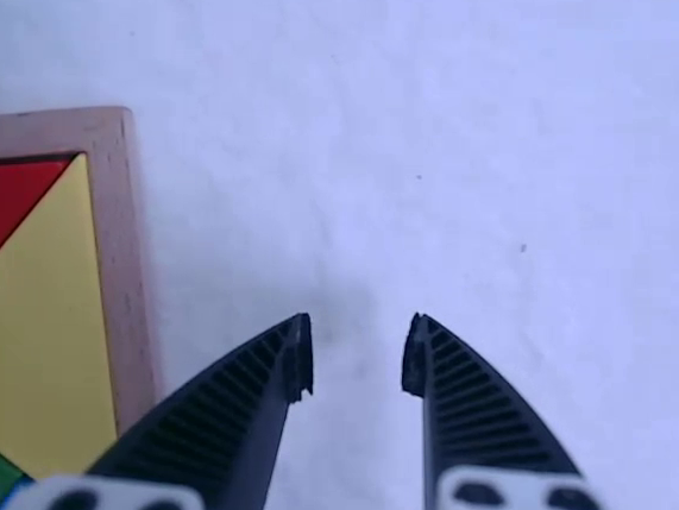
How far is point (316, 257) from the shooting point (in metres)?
0.136

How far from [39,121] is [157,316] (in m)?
0.052

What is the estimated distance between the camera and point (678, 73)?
135 millimetres

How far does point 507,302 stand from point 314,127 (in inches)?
2.63

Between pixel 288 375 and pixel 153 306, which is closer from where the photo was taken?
pixel 288 375

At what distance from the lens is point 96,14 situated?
12.6cm

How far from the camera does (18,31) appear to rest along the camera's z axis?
0.412 ft

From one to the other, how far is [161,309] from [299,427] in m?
0.047

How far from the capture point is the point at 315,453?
142 millimetres

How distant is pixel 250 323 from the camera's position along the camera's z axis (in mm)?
137

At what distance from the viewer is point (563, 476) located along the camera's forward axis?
0.263 feet

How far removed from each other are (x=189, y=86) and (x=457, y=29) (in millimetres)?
67

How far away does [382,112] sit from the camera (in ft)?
0.435

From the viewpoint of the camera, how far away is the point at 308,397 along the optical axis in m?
0.140

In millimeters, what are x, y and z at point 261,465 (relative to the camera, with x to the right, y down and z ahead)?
(-14, 38, 98)

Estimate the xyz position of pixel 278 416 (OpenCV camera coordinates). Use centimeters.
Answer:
(-1.2, 3.3, 10.9)

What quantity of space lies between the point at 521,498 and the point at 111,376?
3.79 inches

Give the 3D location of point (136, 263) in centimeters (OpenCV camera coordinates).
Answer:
(-4.8, 0.2, 12.6)

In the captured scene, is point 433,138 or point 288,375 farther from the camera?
point 433,138

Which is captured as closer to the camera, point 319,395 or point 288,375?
point 288,375

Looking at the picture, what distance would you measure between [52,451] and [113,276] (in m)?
0.045
